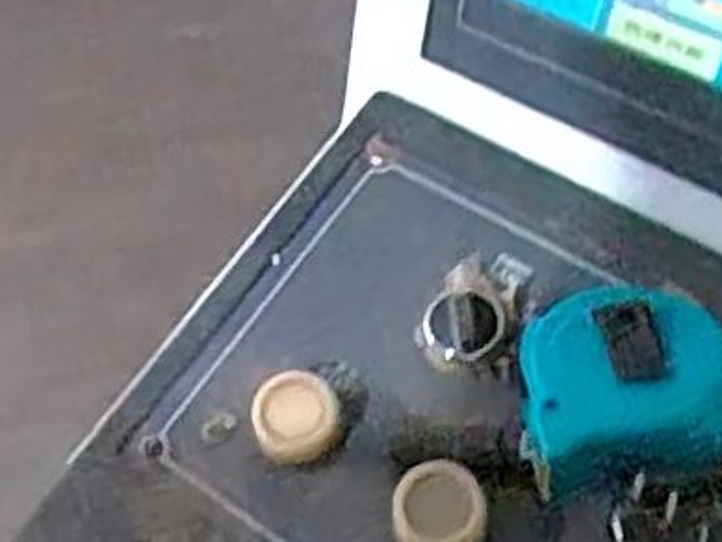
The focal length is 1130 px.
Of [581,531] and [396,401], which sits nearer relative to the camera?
[581,531]

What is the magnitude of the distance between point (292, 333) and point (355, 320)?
0.077 ft

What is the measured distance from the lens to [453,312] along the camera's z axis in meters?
0.393

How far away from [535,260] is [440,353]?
0.184 ft

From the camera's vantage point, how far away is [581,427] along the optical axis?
340 millimetres

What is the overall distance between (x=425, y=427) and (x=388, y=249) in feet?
0.244

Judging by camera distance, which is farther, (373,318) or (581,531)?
(373,318)

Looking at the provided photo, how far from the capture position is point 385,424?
1.281 ft

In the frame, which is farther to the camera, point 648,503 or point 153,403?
point 153,403

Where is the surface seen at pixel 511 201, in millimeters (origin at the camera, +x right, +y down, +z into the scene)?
(59, -27, 443)

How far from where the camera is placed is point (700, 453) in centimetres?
34.8

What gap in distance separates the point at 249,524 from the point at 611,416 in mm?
130

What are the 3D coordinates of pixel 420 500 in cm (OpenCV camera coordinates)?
(1.9, 7.4, 36.8)

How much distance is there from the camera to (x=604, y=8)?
14.79 inches

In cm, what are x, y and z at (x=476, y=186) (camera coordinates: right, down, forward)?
(4.5, -3.3, 44.3)

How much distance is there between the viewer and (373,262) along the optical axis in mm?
422

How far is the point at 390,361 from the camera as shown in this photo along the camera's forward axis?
0.405m

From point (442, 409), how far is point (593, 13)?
0.144 metres

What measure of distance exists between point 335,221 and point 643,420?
146 mm

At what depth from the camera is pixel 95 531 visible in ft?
1.314

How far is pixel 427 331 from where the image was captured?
1.301 feet
